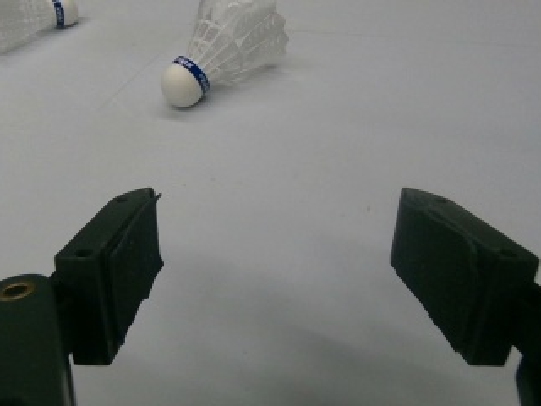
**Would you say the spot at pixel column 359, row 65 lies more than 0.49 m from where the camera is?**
No.

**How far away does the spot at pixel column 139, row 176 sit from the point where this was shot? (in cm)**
18.3 cm.

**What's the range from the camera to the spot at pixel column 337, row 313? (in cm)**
13.0 cm.

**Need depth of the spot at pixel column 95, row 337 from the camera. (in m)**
0.068 m.

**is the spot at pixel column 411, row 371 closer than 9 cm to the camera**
No.

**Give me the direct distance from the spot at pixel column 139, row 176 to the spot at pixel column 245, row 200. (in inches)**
2.3 in.

